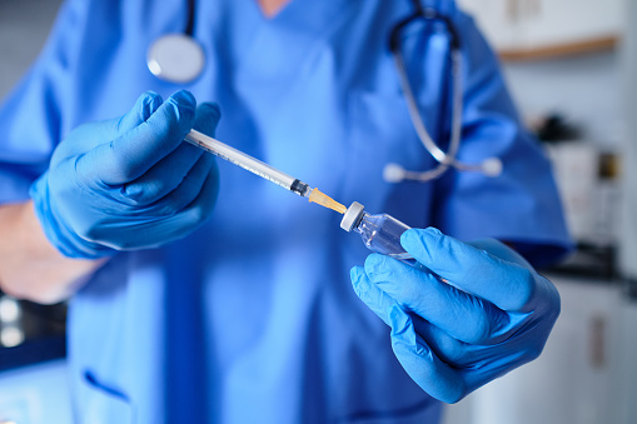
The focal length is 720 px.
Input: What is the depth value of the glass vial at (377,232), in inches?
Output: Approx. 15.0 in.
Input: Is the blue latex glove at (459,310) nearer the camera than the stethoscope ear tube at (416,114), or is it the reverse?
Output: The blue latex glove.
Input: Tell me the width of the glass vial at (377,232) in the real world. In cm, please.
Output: Approx. 2.0 cm.
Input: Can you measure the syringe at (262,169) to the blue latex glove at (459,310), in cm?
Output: Approx. 12.5 cm.
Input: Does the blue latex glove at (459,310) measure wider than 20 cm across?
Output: No.
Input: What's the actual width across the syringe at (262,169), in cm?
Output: Approx. 0.7 cm.
